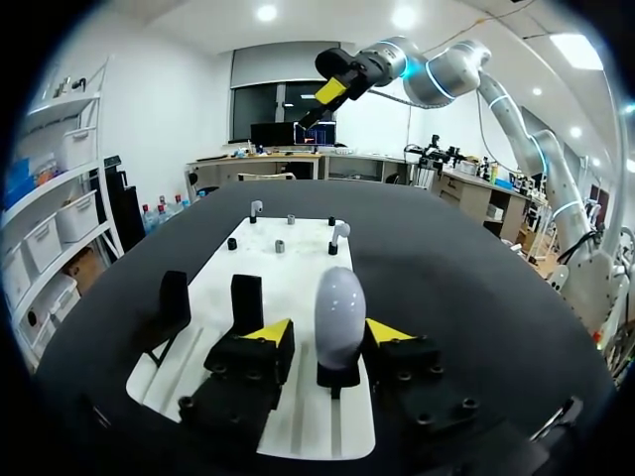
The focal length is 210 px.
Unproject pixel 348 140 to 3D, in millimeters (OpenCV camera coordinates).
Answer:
(291, -1377, 2578)

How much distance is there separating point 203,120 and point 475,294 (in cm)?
332.7

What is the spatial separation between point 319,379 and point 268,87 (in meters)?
3.427

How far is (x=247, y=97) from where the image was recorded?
2458 mm

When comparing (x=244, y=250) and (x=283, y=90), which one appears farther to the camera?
(x=283, y=90)

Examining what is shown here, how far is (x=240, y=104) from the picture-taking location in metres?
2.502

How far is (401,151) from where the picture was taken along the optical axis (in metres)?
2.576

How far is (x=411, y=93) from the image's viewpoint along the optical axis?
0.346 metres

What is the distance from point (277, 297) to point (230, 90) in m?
3.541

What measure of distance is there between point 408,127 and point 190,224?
2.971 meters

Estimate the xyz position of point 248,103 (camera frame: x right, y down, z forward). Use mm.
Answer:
(-1195, -2109, 2503)

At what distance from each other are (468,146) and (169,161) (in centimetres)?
402.6

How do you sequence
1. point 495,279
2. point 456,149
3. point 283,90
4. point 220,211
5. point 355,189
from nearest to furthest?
point 495,279, point 220,211, point 355,189, point 456,149, point 283,90

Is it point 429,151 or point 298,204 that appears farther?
point 429,151

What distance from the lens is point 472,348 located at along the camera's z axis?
120mm

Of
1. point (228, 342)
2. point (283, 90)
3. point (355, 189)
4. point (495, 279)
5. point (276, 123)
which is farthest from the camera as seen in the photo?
point (283, 90)

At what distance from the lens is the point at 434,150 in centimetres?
167.9

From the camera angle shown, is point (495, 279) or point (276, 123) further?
point (276, 123)

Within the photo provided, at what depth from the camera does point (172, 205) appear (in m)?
1.490

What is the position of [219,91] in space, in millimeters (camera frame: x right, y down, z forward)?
(-1657, -2325, 2281)

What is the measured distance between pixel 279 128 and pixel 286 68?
1092mm

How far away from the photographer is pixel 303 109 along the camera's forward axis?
2.566m

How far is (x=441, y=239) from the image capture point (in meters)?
0.299
